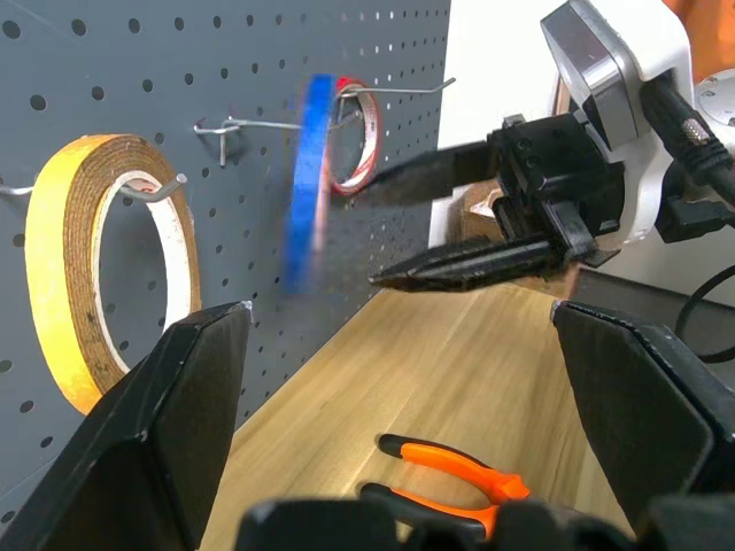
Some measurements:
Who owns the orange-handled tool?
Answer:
The photo can't tell me who owns it.
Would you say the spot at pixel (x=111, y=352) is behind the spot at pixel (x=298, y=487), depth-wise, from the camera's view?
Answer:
Nope
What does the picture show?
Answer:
Rolls of tape hang on hooks on a grey pegboard, with a black robot gripper nearby and an orange-and-black handled tool on a wooden surface below.
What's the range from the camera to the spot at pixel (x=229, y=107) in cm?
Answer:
Approximately 26.1 cm
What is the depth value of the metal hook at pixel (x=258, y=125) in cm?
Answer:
Approximately 28.5 cm
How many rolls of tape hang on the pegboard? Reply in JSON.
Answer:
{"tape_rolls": 3}
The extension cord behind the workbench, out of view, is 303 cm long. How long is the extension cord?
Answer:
The extension cord is 303 cm long.
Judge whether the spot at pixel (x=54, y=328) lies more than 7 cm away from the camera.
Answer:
Yep
